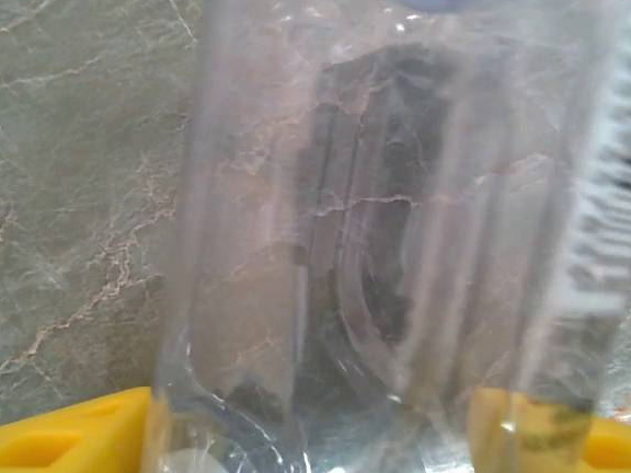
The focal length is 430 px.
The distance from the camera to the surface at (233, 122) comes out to 3 in.
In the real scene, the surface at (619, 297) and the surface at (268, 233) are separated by 3 in, point to point.
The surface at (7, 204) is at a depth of 3 in.
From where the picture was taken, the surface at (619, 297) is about 4 in away.
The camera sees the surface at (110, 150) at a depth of 3 in.
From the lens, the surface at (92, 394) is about 4 in away.
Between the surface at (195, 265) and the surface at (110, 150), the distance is 1 in.
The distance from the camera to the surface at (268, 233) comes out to 3 in.
